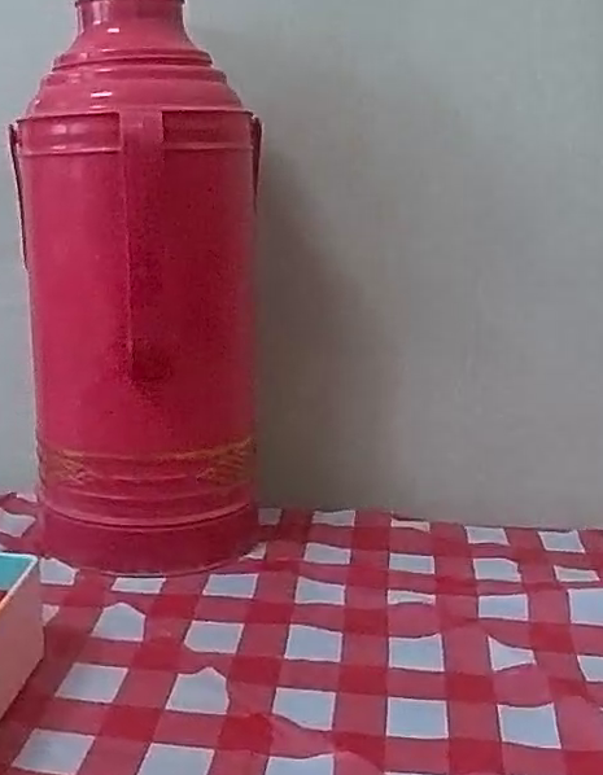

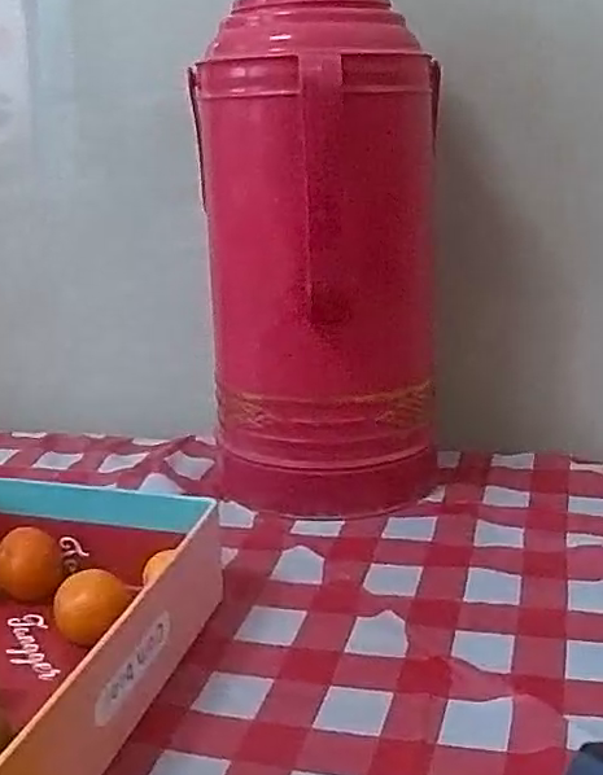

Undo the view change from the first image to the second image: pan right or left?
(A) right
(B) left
A

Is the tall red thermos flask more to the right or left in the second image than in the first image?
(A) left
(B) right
B

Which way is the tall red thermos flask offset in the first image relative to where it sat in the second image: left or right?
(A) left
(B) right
A

